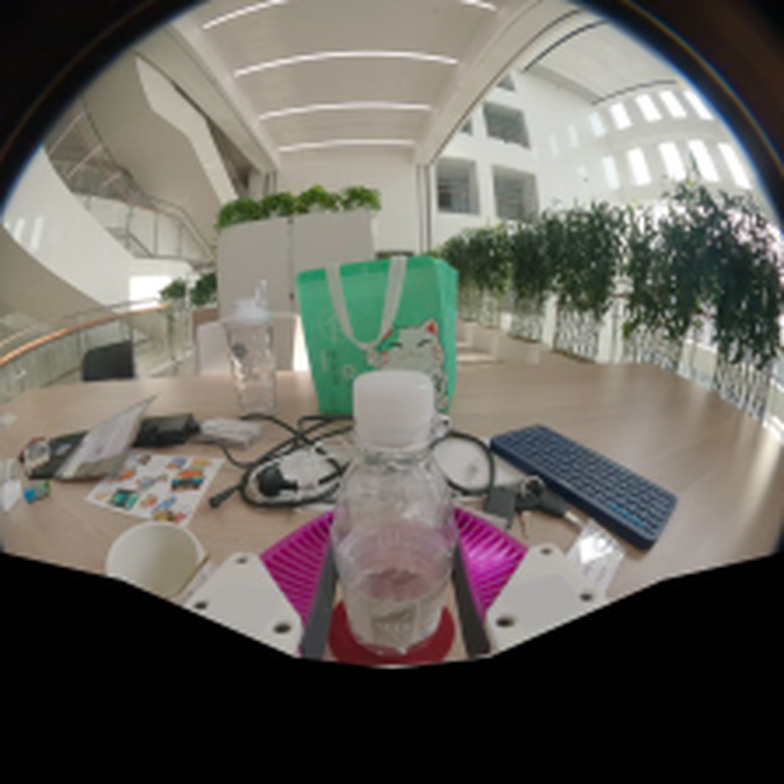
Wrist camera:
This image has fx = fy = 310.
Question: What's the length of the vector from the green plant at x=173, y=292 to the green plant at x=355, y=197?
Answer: Approx. 2.112 m

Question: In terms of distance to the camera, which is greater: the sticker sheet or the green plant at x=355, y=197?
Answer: The green plant

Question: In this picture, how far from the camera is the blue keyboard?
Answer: Approx. 0.250 m

